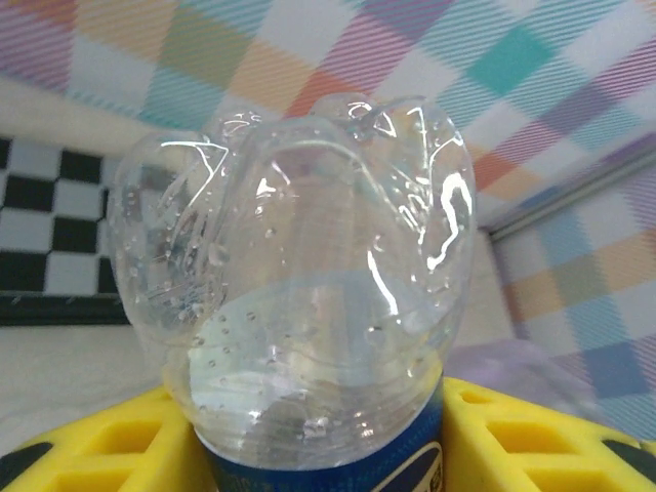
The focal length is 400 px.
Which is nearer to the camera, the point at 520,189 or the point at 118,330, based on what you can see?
the point at 118,330

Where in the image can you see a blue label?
(297, 478)

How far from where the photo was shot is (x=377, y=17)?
455 millimetres

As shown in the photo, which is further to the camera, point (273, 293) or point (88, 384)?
point (88, 384)

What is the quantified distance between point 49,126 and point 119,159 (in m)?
0.099

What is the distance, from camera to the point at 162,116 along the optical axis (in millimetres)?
554

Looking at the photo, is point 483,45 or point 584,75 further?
point 584,75

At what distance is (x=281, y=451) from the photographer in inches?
2.41

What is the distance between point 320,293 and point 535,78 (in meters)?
0.619

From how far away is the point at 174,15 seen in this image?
1.420 feet

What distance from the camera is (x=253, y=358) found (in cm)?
6.6

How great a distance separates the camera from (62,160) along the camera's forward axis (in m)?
0.409

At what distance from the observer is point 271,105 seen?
55.6 centimetres

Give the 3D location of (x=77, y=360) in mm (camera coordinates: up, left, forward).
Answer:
(-107, 233, 379)

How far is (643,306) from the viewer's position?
0.694 m

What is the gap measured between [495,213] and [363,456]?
912 mm

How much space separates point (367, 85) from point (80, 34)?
0.344 metres

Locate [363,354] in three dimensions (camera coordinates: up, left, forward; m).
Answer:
(-0.018, -0.007, 0.066)
